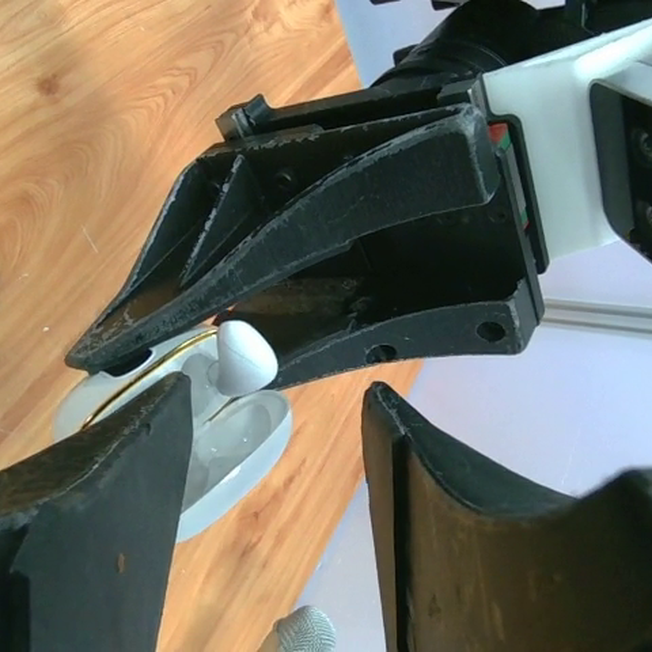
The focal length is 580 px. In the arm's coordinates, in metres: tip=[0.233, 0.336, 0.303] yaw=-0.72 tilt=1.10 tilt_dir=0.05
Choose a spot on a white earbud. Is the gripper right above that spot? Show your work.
White earbud: pixel (246, 367)
Where the gripper would land: (233, 383)
Offset right in the picture ≈ 0.003 m
Offset up in the picture ≈ 0.004 m
Picture right, in the arm's axes = (cos(yaw), sin(yaw)) = (cos(-0.72), sin(-0.72)) = (0.752, -0.659)
Picture up, in the arm's axes = (-sin(yaw), cos(yaw)) = (0.659, 0.752)
Move = offset right · picture right + offset up · picture up = 0.003 · (0.752, -0.659) + 0.004 · (0.659, 0.752) = (0.005, 0.001) m
Target = tip + move = (0.233, 0.336) + (0.005, 0.001) = (0.238, 0.337) m
Distance to move = √(0.005² + 0.001²) = 0.005 m
Lined up (within 0.02 m)? 0.005 < 0.02, so yes
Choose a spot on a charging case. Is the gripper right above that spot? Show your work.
Charging case: pixel (242, 427)
Where the gripper would land: (233, 383)
Offset right in the picture ≈ -0.001 m
Offset up in the picture ≈ -0.011 m
Picture right, in the arm's axes = (cos(yaw), sin(yaw)) = (cos(-0.72), sin(-0.72)) = (0.752, -0.659)
Picture up, in the arm's axes = (-sin(yaw), cos(yaw)) = (0.659, 0.752)
Move = offset right · picture right + offset up · picture up = -0.001 · (0.752, -0.659) + (-0.011) · (0.659, 0.752) = (-0.008, -0.008) m
Target = tip + move = (0.233, 0.336) + (-0.008, -0.008) = (0.225, 0.328) m
Distance to move = √((-0.008)² + (-0.008)²) = 0.011 m
Lined up (within 0.02 m)? 0.011 < 0.02, so yes
